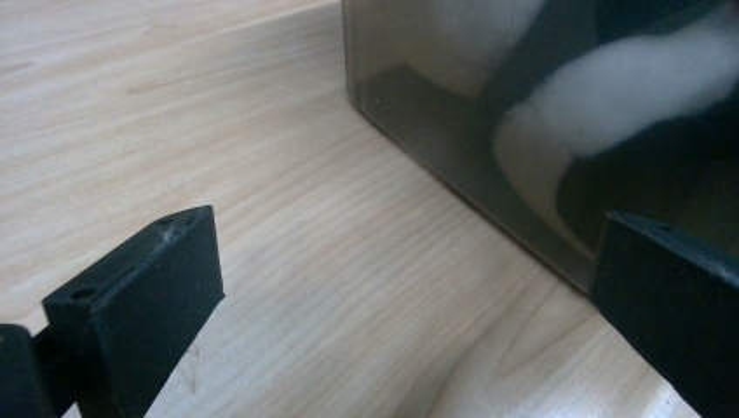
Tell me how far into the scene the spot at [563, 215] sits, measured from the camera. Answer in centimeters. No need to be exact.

Approximately 13 centimeters.

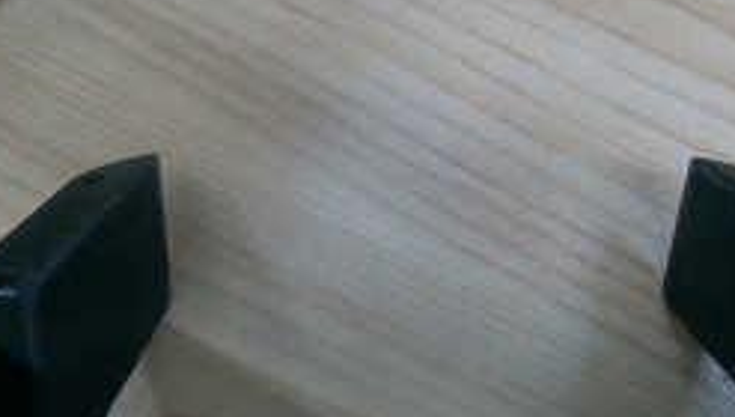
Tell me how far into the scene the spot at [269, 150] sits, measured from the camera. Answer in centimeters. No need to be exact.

Approximately 11 centimeters.

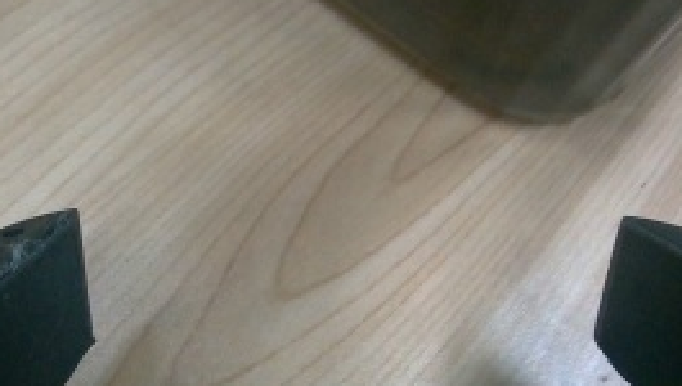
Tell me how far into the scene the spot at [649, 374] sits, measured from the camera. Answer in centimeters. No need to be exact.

Approximately 8 centimeters.

